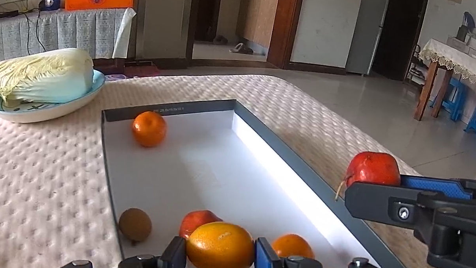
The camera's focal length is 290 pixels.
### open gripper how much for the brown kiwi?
2.7 centimetres

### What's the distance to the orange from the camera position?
13.4 centimetres

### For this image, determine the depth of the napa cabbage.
34.8 centimetres

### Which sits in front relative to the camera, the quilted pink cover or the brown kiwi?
the brown kiwi

